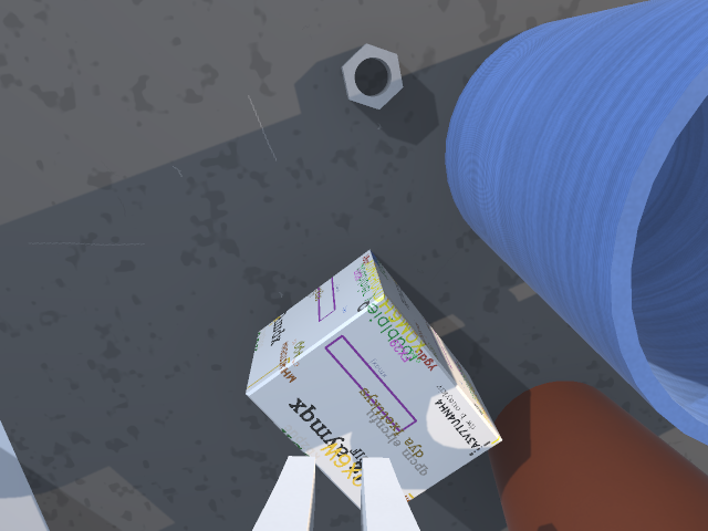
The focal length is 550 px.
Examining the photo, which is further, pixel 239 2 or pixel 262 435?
pixel 262 435

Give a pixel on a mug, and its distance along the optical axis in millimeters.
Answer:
(586, 177), 86 millimeters

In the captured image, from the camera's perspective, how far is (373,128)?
17.2 cm

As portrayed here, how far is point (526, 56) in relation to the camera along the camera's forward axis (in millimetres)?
136

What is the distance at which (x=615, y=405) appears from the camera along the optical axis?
7.64 inches

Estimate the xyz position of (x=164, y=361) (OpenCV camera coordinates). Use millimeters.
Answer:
(-67, 34, 193)

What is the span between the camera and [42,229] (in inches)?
6.91

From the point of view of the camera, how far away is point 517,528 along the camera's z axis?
0.554 feet

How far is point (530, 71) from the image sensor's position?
0.414 feet

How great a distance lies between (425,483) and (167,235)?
0.11 meters

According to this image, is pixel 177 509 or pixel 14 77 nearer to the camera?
pixel 14 77

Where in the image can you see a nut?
[392, 74]

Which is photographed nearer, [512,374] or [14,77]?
[14,77]

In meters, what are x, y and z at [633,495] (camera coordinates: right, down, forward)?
(0.072, 0.059, 0.143)

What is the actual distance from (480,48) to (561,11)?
0.03 metres

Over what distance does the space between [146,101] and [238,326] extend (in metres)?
0.08

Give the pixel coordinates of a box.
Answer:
(368, 384)

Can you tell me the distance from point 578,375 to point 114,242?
6.74 inches

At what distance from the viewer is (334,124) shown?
0.561 ft

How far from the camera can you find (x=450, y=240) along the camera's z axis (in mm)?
186
